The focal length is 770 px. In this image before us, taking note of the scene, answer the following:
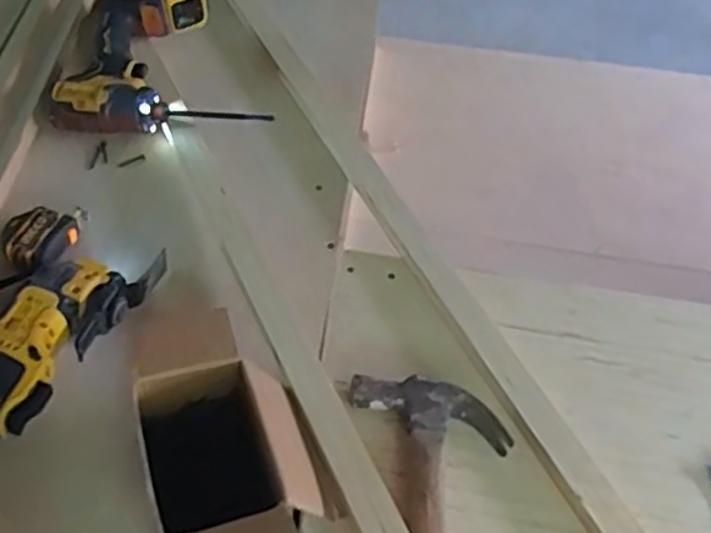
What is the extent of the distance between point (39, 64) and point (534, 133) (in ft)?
5.131

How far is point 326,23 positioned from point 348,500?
0.727 metres

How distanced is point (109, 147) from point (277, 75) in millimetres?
224

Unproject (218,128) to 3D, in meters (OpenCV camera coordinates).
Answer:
(-0.152, -0.152, 0.829)

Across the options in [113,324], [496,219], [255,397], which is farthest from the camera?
[496,219]

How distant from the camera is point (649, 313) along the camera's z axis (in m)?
0.769

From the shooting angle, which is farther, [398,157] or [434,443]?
[398,157]

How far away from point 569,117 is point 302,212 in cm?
160.2

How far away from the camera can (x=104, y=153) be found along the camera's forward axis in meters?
0.826

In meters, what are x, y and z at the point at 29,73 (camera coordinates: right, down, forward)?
(-0.384, -0.228, 0.860)

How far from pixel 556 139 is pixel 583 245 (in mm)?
376

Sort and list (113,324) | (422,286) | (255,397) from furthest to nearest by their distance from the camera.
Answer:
(422,286)
(113,324)
(255,397)

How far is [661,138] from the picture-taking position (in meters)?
2.180

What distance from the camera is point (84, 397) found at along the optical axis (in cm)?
60.9

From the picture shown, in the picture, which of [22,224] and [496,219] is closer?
[22,224]

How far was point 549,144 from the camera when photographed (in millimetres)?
2150

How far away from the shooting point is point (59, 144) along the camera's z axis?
81.5cm

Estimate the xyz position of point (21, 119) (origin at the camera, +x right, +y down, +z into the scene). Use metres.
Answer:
(-0.372, -0.164, 0.811)

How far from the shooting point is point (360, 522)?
22.67 inches

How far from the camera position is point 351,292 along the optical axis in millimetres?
741

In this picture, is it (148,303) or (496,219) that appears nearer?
(148,303)

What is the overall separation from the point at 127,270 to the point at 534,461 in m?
0.396

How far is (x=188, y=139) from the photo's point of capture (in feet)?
2.706
